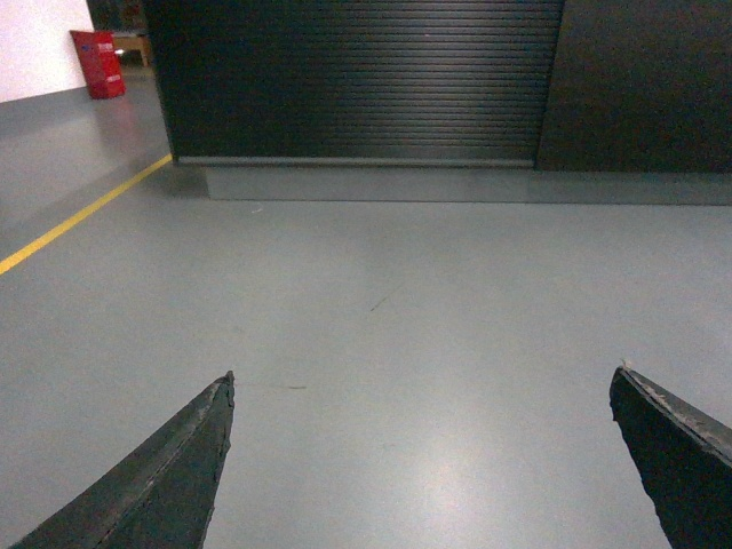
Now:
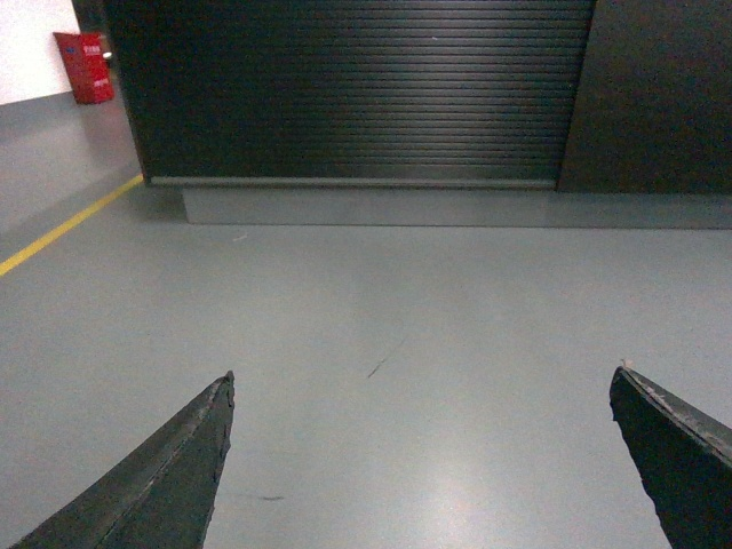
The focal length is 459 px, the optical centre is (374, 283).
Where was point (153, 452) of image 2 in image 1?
on the gripper
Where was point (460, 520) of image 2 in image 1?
[448, 446]
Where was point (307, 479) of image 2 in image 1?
[316, 416]
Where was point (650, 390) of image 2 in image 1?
on the gripper
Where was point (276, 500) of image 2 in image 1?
[290, 431]
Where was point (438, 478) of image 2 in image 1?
[430, 415]
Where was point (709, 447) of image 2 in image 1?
on the gripper
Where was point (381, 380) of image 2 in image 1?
[380, 339]
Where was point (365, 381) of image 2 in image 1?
[366, 340]
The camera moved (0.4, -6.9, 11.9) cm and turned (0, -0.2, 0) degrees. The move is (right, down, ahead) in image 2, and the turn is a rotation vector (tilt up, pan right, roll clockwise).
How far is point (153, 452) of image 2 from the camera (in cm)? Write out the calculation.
Match in image 1: it moves with the camera, so can't triangulate
Depth by eye: about 7.6 cm
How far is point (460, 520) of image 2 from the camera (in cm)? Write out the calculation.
Match in image 1: (448, 446)
Lens distortion: small
With the camera's turn undone = (448, 446) rotated by (0, 0.2, 0) degrees = (450, 446)
Parallax in y = 446 - 520 = -74 px
Pixels from centre = 446 - 283 = 163 px
Depth = (focal length * move down - pixels from centre * move ahead) / parallax = (459 * (-6.9) - 163 * 11.9) / (-74) = (-3167.1 - 1939.7) / (-74) = -5106.8 / (-74) = 69.0 cm
